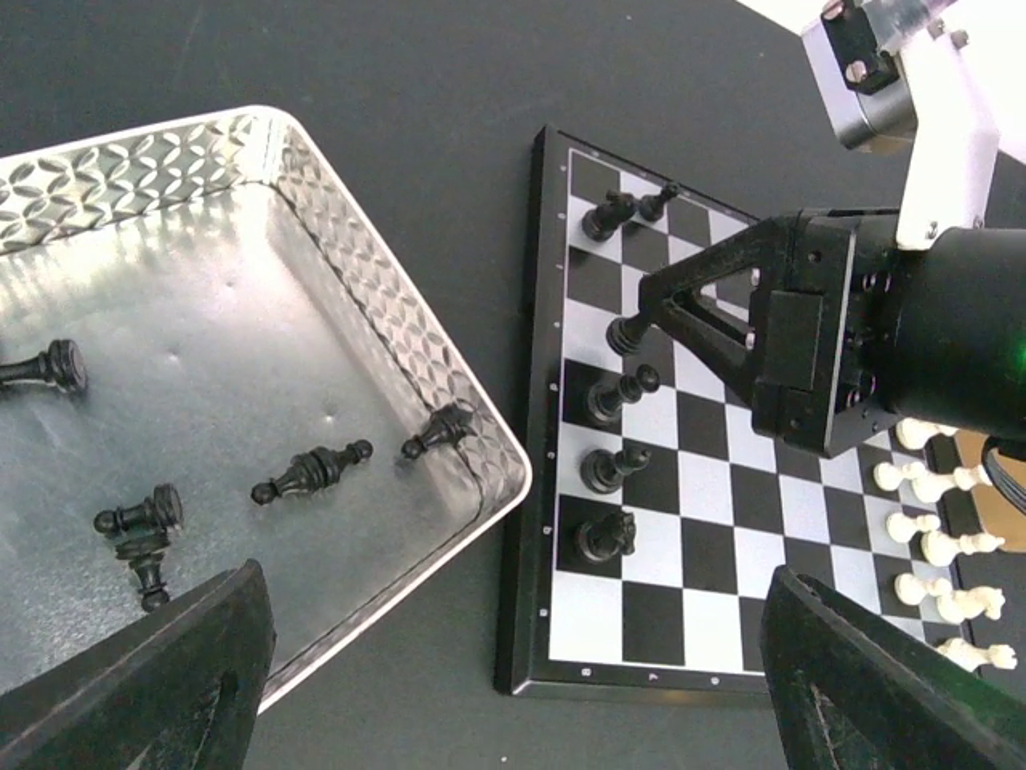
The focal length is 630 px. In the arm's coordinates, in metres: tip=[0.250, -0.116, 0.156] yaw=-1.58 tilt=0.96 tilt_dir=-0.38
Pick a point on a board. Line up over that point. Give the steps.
Board: at (658, 624)
Spot straight below the gripper: (350, 636)
Offset right in the picture ≈ 0.134 m
Offset up in the picture ≈ 0.010 m
Picture right, in the arm's axes = (cos(yaw), sin(yaw)) = (cos(-1.58), sin(-1.58)) = (-0.009, -1.000)
Picture up, in the arm's axes = (-sin(yaw), cos(yaw)) = (1.000, -0.009)
Move = offset right · picture right + offset up · picture up = 0.134 · (-0.009, -1.000) + 0.010 · (1.000, -0.009) = (0.009, -0.134) m
Target = tip + move = (0.250, -0.116) + (0.009, -0.134) = (0.259, -0.250) m
Length of the move = √(0.009² + (-0.134)²) = 0.134 m
Already lined up (within 0.02 m)? 0.134 ≥ 0.02, so no
